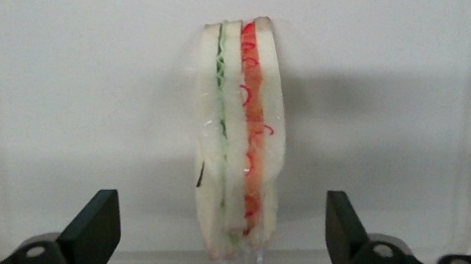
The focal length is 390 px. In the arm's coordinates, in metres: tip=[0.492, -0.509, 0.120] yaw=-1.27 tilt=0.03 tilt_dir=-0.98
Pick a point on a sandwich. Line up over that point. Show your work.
Sandwich: pixel (236, 135)
Going straight down, the gripper lands at: (228, 168)
Offset right in the picture ≈ 0.004 m
Offset up in the picture ≈ 0.013 m
Picture right, in the arm's axes = (cos(yaw), sin(yaw)) = (cos(-1.27), sin(-1.27)) = (0.296, -0.955)
Picture up, in the arm's axes = (-sin(yaw), cos(yaw)) = (0.955, 0.296)
Move = offset right × picture right + offset up × picture up = 0.004 × (0.296, -0.955) + 0.013 × (0.955, 0.296) = (0.014, 0.000) m
Goal = tip + move = (0.492, -0.509) + (0.014, 0.000) = (0.506, -0.509) m
Distance to move = √(0.014² + 0.000²) = 0.014 m
Already lined up (within 0.02 m)? 0.014 < 0.02, so yes
